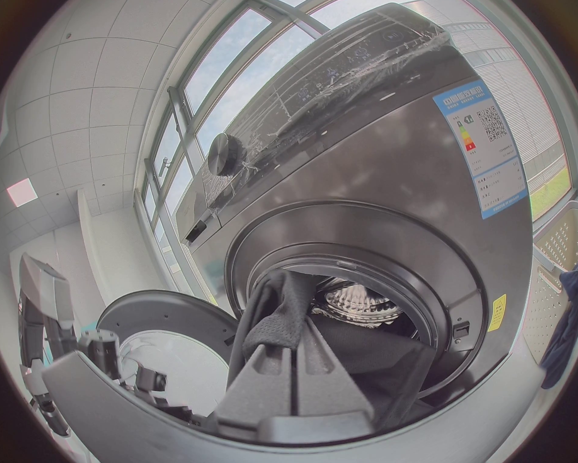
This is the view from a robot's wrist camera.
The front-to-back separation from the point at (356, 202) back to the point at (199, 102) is 42.8 in.
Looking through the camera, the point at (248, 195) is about 7.7 in away.
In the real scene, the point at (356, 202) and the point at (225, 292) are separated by 12.8 in, point to point.
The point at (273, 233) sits 8.1 in from the camera.
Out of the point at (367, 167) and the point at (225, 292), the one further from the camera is the point at (225, 292).
